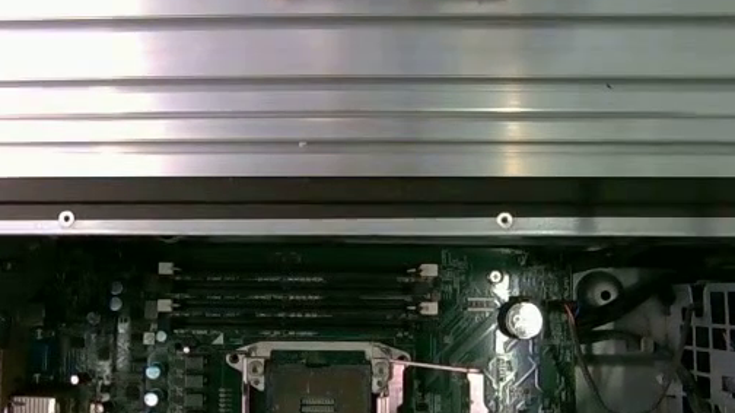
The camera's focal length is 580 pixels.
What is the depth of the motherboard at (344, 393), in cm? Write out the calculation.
True size ≈ 30.5 cm
Edge pixels: (18, 388), (574, 398)
Apparent size = √((574 - 18)² + (398 - 388)²) = 556 px
Distance from the camera = focal length × true size / apparent size = 580 × 30.5 / 556 = 31.8 cm
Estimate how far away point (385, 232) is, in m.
0.178
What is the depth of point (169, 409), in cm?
32.4
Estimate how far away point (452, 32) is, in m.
0.359
